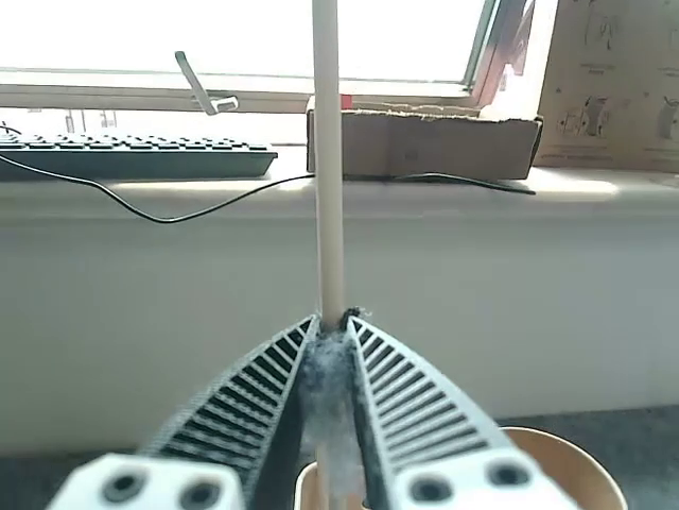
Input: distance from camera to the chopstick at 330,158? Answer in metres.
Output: 0.125 m.
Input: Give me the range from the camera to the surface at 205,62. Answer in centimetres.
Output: 71.3 cm.
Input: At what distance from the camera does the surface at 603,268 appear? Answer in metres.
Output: 0.466 m.
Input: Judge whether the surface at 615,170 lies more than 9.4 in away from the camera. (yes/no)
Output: Yes.
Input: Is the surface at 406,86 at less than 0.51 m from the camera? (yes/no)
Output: No.
